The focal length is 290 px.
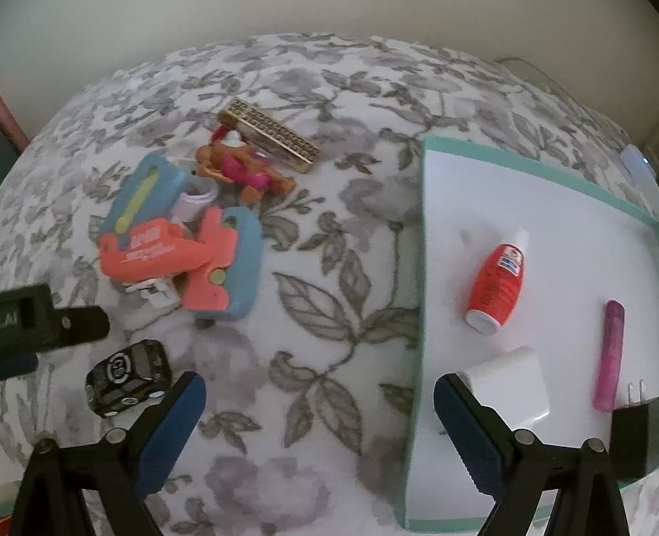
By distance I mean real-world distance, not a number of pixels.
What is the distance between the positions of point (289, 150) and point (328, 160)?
0.108 feet

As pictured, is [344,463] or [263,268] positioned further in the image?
[263,268]

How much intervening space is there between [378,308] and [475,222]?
0.092 m

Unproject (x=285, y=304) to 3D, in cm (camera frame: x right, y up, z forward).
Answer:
(-2.5, -2.1, 16.5)

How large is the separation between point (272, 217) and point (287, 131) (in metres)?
0.068

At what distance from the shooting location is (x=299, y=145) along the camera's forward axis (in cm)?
20.0

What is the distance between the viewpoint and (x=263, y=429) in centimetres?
13.4

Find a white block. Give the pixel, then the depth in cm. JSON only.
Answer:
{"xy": [512, 384], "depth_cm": 10.9}

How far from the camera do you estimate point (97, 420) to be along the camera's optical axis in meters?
0.132

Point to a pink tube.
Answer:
[612, 355]

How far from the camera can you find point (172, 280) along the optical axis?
16.4 centimetres

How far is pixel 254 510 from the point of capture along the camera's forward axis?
112 millimetres

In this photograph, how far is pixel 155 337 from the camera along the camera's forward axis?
159 mm

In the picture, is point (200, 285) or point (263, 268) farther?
point (263, 268)

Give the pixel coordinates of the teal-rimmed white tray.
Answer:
[422, 288]

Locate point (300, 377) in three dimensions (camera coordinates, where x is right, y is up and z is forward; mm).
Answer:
(-15, -58, 146)

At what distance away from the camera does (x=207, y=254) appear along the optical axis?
15.4 centimetres

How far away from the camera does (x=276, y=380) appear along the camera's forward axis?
0.146 meters

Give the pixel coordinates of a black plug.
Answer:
(636,427)

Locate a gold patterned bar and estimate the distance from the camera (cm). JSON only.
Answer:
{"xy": [272, 136], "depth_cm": 19.3}

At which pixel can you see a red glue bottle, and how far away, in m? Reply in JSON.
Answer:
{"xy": [496, 283], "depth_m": 0.141}

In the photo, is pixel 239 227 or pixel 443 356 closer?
pixel 443 356

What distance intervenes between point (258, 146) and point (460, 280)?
164 mm
